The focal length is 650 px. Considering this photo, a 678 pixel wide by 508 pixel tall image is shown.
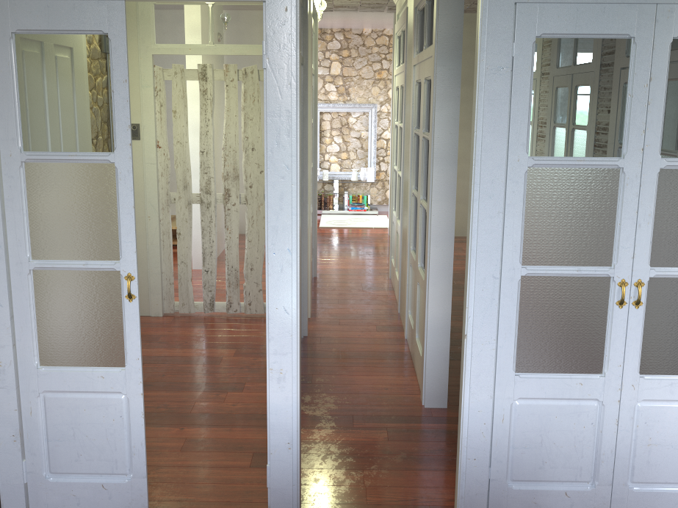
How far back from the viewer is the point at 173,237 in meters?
8.48

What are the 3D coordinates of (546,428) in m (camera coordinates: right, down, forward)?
(0.86, 0.72, 2.74)

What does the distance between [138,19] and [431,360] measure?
346cm

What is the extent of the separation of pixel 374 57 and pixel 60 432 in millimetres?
8829

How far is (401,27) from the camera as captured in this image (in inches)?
227

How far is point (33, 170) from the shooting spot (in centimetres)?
251

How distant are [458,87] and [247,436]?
7.39ft

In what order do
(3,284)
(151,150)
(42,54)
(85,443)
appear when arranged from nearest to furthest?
(42,54) → (3,284) → (85,443) → (151,150)

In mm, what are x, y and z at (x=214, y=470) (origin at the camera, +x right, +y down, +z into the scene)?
(-623, 1080, 3301)

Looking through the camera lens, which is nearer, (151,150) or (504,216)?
(504,216)

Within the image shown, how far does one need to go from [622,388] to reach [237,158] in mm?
3564

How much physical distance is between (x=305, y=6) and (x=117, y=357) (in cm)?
299

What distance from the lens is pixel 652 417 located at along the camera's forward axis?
2.72 meters

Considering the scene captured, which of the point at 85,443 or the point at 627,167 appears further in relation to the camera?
the point at 85,443

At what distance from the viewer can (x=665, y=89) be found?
7.93 ft

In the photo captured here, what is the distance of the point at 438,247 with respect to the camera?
377 cm

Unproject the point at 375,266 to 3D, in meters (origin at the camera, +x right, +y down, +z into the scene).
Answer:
(0.41, 0.14, 7.34)

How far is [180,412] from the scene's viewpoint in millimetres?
3893

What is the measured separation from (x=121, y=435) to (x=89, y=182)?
1069mm

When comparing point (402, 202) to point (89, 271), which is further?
point (402, 202)

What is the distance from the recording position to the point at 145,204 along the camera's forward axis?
17.6 ft

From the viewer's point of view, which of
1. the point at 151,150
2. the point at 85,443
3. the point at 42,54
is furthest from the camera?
the point at 151,150

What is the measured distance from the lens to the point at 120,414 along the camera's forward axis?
2738 millimetres
